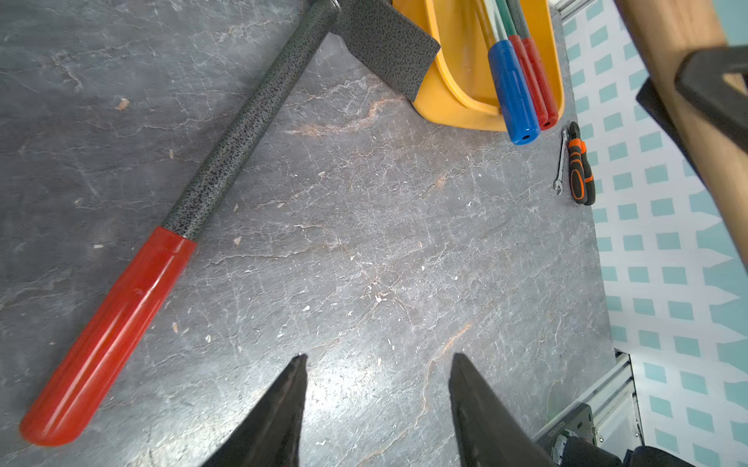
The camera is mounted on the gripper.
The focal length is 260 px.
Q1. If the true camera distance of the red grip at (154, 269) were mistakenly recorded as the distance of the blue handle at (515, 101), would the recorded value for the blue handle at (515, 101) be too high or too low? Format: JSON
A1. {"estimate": "too low"}

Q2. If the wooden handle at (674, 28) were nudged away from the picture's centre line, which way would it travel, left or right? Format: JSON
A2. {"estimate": "right"}

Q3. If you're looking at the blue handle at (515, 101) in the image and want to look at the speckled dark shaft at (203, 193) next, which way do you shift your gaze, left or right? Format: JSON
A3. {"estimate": "left"}

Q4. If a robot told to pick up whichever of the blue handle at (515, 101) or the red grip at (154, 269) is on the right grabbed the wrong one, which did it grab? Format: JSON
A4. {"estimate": "the red grip"}

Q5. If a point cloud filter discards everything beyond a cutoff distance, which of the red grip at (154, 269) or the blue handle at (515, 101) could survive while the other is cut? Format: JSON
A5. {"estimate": "the red grip"}

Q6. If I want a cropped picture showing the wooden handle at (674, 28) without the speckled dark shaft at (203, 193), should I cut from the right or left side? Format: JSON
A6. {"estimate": "left"}

